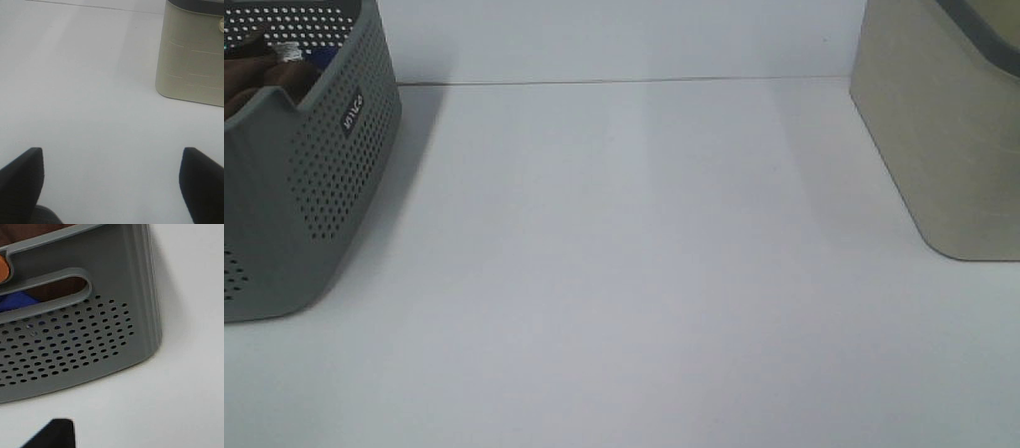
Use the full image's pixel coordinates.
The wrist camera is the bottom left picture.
how far pixel (101, 374) from the basket at (50, 347)
I need it in centimeters.
7.3
how far pixel (121, 352) from pixel (201, 303)
I need it in centimeters.
13.5
how far pixel (152, 247) from pixel (182, 361)
I need it in centimeters.
20.9
how far pixel (220, 427) from pixel (64, 381)
I need it in centimeters.
16.4
